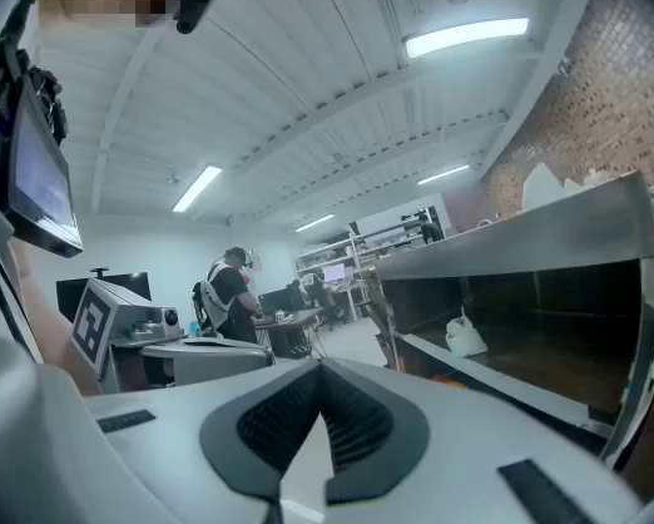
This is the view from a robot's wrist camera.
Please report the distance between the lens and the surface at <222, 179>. 2.38 meters
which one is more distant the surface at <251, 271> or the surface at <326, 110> the surface at <251, 271>
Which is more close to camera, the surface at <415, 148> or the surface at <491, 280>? the surface at <491, 280>
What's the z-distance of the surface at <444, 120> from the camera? 1.96 meters
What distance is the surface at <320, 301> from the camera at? 3.45 meters
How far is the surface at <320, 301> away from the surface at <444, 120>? 3.48 meters
